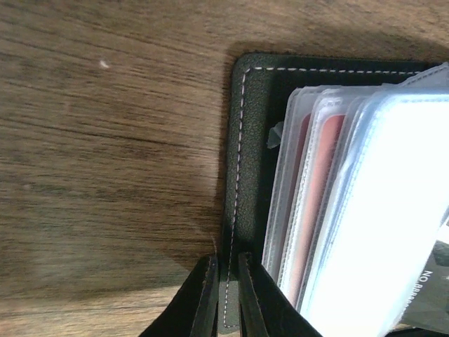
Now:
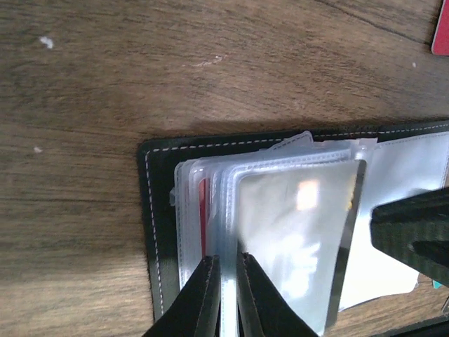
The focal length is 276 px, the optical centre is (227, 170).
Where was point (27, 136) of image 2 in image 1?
[93, 43]
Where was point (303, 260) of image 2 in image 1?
[404, 238]
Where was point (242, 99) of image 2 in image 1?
[363, 24]
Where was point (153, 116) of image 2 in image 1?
[253, 33]
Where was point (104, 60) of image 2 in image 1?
out of view
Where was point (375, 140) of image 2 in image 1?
out of view
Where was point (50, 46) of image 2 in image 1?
out of view
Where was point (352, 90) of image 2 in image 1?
out of view
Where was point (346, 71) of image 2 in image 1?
out of view
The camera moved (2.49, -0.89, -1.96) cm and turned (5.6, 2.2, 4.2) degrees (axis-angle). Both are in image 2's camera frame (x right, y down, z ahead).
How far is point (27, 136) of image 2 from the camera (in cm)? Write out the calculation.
In image 1: (93, 43)
Lens distortion: small
Without the rotation = (93, 43) rotated by (-5.6, -2.2, -4.2) degrees = (77, 82)
Shift in y = 82 - 136 = -54 px
Pixels from centre = 82 - 170 = -88 px
Depth = (focal length * move down - pixels from centre * move ahead) / shift = (276 * (-0.89) - (-88) * (-1.96)) / (-54) = (-245.64 - 172.48) / (-54) = -418.12 / (-54) = 7.7 cm
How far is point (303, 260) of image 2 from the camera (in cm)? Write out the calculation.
In image 1: (404, 238)
Lens distortion: small
Without the rotation = (404, 238) rotated by (-5.6, -2.2, -4.2) degrees = (399, 252)
Shift in x = 399 - 303 = 96 px
Pixels from centre = 399 - 227 = 172 px
Depth = (focal length * move right - pixels from centre * move ahead) / shift = (276 * 2.49 - 172 * (-1.96)) / 96 = (687.24 - (-337.12)) / 96 = 1024.36 / 96 = 10.7 cm
